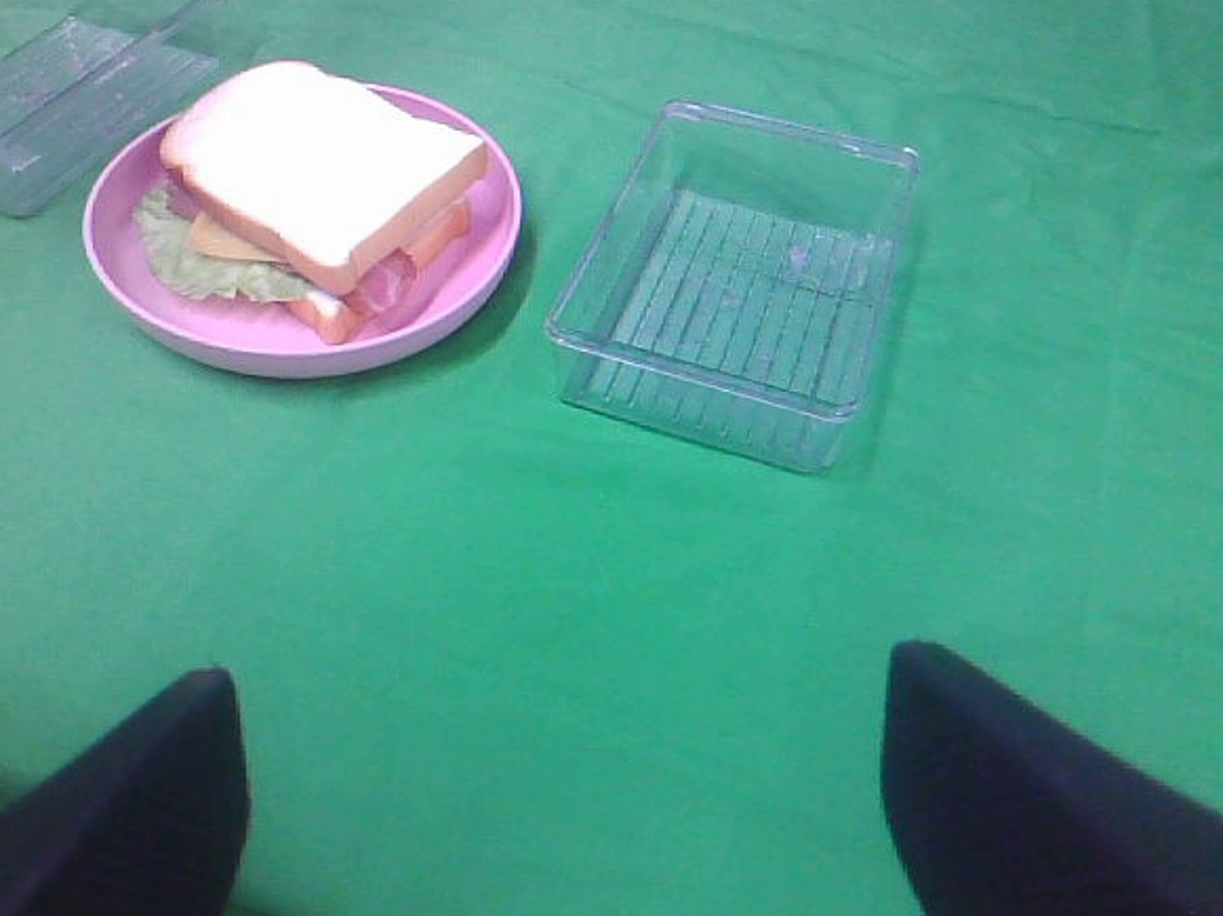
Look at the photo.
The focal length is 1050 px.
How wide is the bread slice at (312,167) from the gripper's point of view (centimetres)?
12.5
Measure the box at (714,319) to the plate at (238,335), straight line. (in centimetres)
22.3
